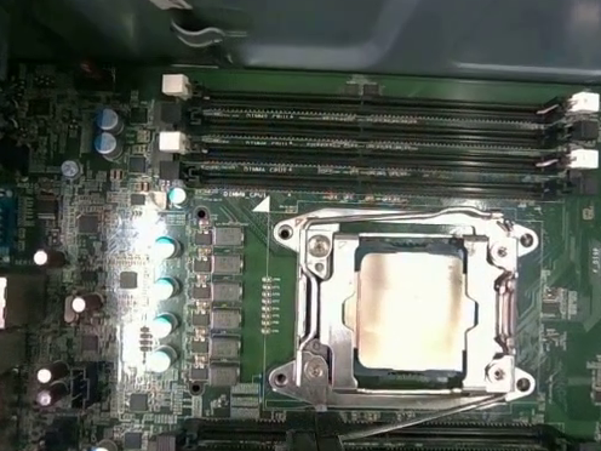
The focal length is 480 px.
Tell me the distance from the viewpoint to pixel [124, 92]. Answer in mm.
187

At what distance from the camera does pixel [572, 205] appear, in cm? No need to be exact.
19

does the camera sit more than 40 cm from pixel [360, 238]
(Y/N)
N

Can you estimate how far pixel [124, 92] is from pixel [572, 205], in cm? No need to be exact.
18

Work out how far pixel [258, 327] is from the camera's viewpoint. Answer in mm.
183

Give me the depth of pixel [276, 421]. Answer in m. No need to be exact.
0.18

